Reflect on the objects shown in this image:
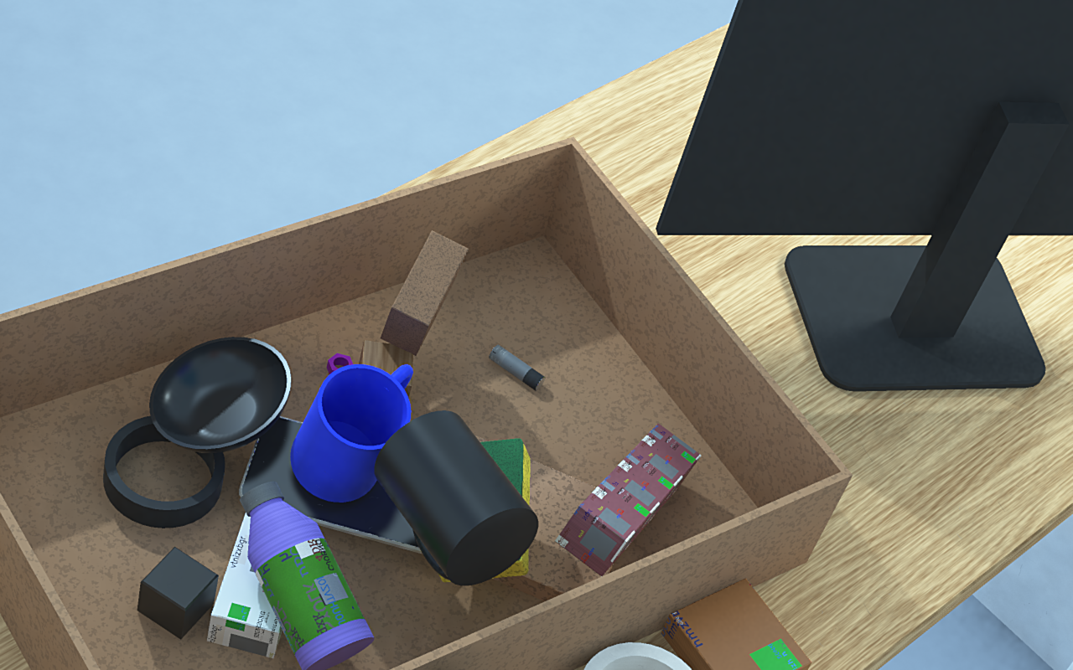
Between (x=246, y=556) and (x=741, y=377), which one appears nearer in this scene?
(x=246, y=556)

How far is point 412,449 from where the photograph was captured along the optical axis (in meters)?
1.52

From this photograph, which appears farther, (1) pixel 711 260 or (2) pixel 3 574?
(1) pixel 711 260

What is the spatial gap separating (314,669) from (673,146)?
0.72 m

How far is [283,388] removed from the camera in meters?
1.65

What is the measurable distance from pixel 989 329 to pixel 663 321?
1.131 feet

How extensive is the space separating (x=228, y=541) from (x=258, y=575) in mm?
97

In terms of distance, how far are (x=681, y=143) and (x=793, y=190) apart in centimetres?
28.7

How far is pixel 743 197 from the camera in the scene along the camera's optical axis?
1.76 metres

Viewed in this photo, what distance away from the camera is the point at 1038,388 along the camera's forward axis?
192.4 cm

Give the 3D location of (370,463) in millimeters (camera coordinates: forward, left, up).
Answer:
(1579, 124, -96)

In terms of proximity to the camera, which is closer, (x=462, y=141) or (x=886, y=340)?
(x=886, y=340)

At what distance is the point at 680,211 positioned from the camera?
5.787 feet

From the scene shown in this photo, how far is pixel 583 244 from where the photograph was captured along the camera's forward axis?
6.116 feet

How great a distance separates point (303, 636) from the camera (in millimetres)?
1514

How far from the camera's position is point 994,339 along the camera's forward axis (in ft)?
6.36

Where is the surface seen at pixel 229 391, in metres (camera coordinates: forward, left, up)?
(1.679, 0.243, -0.045)

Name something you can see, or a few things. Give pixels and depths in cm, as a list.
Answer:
- mug (357, 419): 165.3 cm
